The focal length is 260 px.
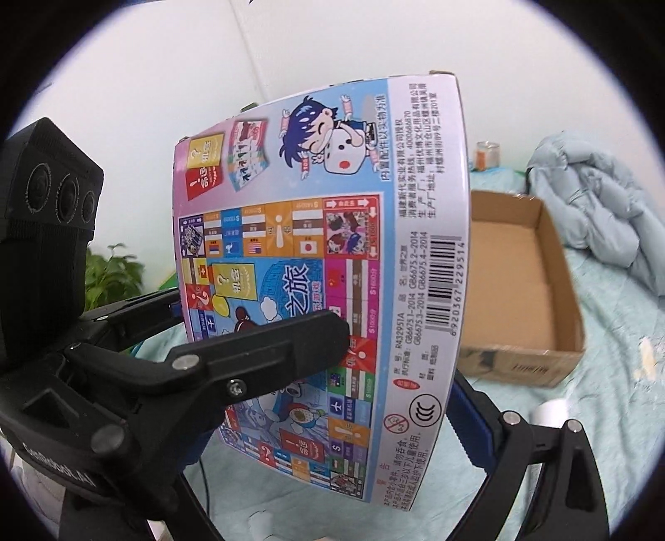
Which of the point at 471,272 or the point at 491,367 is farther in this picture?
the point at 471,272

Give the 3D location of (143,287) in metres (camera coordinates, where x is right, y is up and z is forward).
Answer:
(-0.620, -0.008, 0.664)

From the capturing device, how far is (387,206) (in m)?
0.08

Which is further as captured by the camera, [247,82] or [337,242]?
[247,82]

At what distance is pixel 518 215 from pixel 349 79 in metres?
0.72

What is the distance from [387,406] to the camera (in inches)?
3.67

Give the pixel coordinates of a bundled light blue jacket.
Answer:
(594,199)

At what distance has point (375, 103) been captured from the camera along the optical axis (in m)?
0.07

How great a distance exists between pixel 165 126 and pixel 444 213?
35.82 inches

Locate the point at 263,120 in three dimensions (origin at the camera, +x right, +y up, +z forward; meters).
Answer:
(-0.031, 0.072, 0.092)

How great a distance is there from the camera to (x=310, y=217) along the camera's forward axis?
9.2 cm

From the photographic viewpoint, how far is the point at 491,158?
0.63m

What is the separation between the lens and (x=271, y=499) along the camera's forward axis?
0.676ft

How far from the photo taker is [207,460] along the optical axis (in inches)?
9.93

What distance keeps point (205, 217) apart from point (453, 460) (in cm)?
29.7

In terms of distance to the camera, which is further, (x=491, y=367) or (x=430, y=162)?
(x=491, y=367)

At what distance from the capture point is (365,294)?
0.292ft

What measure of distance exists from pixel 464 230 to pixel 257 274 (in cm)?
8.3
